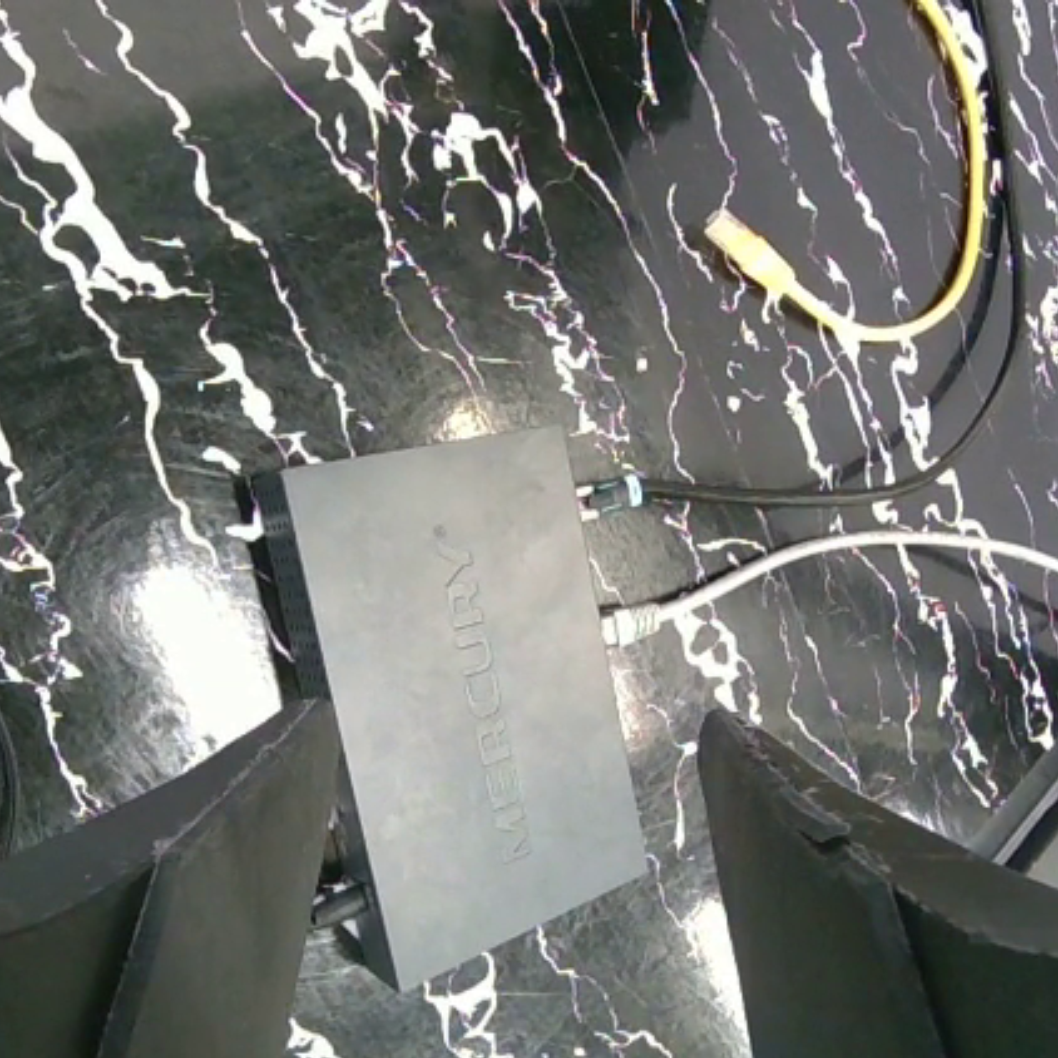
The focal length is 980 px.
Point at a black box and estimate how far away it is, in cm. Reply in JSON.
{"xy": [434, 587], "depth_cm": 29.6}
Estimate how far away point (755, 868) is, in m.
0.12
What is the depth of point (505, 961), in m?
0.34
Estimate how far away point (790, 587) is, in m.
0.42
